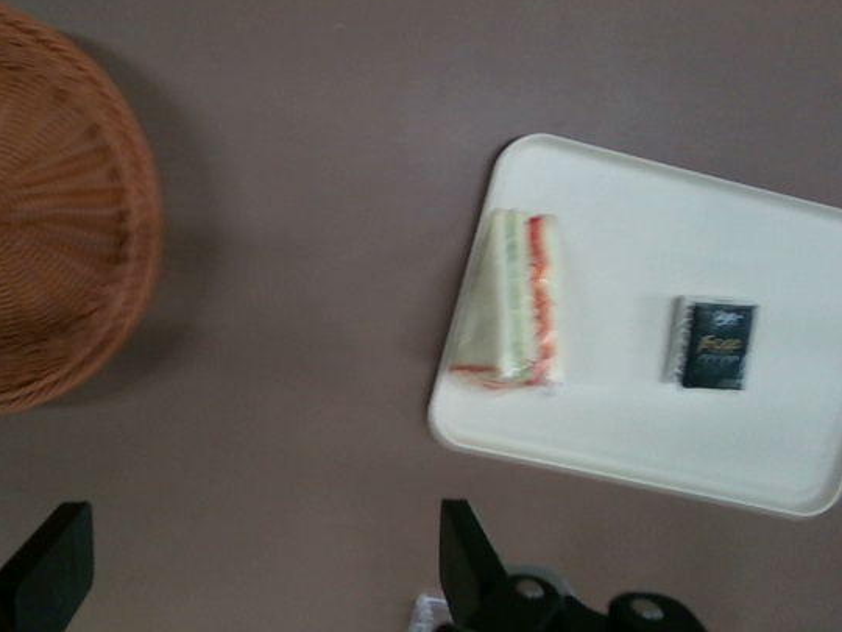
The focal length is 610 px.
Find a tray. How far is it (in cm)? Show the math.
Location: (657, 431)
Endpoints: (627, 483), (704, 175)
Apparent span = sqrt((704 - 627)^2 + (483 - 175)^2) = 317 px
Physical span: about 26.9 cm
Depth = focal length * physical span / apparent span = 610 * 26.9 / 317 = 51.8 cm
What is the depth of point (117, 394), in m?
0.50
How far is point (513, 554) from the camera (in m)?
0.53
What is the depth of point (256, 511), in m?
0.52
